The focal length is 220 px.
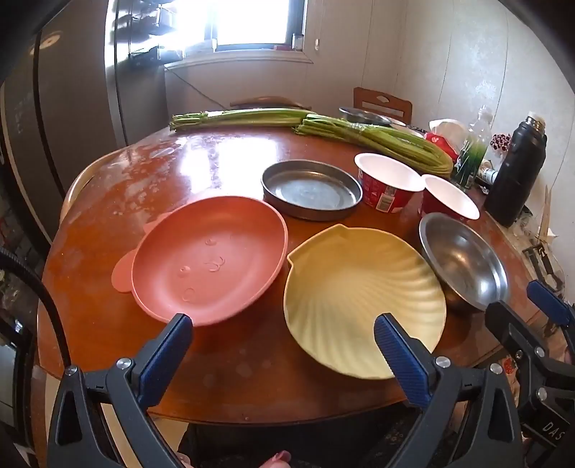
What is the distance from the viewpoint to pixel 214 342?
14.9cm

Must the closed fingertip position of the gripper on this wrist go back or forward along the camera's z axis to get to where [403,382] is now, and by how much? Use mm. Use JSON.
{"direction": "back", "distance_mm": 59}

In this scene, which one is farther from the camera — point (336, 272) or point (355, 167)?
point (355, 167)

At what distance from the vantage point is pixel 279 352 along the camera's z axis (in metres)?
0.149

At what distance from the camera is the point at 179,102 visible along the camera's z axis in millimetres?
1025

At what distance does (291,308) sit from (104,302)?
0.586 feet

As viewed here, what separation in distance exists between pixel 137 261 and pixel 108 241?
10.2cm

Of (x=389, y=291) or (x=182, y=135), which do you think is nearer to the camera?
(x=389, y=291)

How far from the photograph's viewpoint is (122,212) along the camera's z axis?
0.813ft

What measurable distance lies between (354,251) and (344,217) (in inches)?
2.40

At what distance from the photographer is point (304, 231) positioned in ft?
0.796

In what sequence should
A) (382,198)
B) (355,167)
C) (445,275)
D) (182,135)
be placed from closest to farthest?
(445,275) → (382,198) → (355,167) → (182,135)

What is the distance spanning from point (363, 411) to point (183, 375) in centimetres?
13.2

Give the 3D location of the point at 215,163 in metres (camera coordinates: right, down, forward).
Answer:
(-0.122, -0.153, 0.351)

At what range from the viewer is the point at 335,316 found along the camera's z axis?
0.165 meters

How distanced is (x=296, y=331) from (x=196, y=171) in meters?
0.305

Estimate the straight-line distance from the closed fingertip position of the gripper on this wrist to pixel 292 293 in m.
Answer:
0.033

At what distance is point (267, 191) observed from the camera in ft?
0.825

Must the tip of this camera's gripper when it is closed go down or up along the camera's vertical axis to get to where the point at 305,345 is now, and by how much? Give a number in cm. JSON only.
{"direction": "down", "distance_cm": 2.6}

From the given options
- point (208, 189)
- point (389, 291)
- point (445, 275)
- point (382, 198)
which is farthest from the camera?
point (208, 189)

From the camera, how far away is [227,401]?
0.120m

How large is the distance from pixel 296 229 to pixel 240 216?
0.063m

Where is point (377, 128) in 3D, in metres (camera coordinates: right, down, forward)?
(0.225, -0.300, 0.443)

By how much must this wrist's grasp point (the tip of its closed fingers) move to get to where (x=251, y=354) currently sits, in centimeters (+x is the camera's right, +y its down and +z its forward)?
(-2.4, 3.9, 1.6)

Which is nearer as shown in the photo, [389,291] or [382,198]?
[389,291]

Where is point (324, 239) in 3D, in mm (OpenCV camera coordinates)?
(36, -11, 203)

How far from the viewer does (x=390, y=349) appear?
89mm
